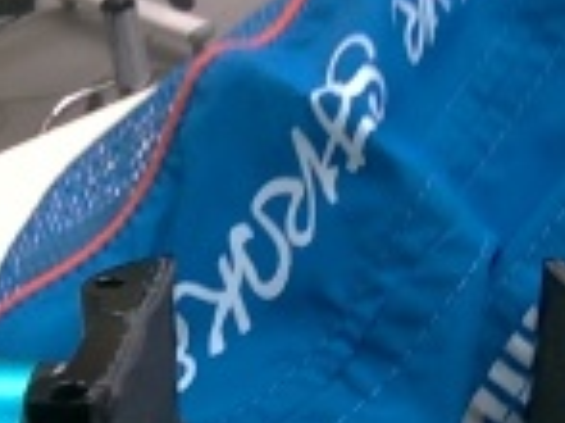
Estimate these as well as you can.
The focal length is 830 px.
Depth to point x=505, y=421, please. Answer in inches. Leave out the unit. 4.1
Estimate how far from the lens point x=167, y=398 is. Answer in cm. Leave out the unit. 9.2
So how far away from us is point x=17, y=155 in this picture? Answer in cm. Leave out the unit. 28.5
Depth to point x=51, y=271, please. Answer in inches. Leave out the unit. 4.9
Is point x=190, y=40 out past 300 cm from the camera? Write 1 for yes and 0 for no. 0
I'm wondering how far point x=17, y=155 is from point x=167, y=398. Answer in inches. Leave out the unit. 8.3
